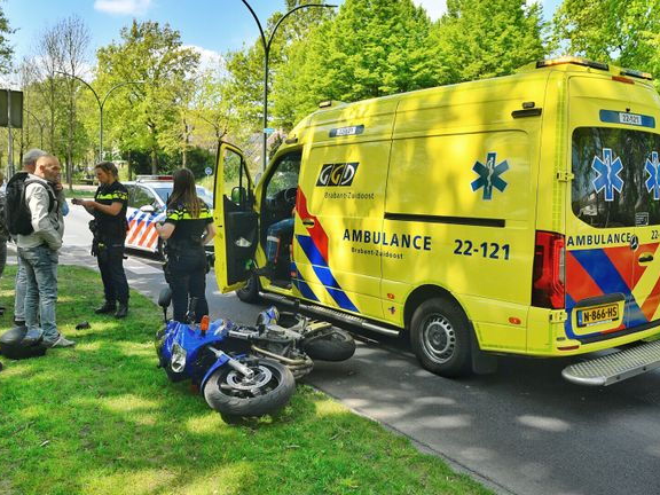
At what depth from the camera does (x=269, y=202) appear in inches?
297

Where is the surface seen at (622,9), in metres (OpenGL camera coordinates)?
(8.73, 7.09, -17.01)

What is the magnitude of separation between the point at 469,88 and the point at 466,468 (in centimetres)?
310

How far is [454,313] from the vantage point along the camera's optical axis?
499 cm

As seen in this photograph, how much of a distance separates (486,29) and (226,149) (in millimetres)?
27801

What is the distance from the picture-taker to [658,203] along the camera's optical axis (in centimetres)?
499

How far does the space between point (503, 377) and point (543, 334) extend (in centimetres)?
110

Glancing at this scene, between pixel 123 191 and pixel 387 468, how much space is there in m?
4.73

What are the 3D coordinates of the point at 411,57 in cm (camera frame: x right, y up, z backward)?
(403, 932, -2808)

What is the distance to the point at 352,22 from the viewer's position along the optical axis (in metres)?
29.1

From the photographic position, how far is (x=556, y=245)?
4.25m

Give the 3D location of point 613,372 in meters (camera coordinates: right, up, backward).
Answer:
(2.13, -0.94, -4.28)

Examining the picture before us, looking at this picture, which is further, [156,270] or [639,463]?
[156,270]

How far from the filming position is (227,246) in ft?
22.2

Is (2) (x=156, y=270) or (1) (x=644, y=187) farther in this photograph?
(2) (x=156, y=270)

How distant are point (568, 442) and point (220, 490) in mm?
2406

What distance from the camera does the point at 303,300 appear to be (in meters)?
6.79

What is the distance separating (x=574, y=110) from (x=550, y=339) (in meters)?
1.75

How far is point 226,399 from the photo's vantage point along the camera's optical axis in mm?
3849

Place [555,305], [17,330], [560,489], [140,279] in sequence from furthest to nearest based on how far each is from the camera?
1. [140,279]
2. [17,330]
3. [555,305]
4. [560,489]

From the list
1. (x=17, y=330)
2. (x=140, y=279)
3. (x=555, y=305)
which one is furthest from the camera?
(x=140, y=279)

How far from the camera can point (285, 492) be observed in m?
3.12
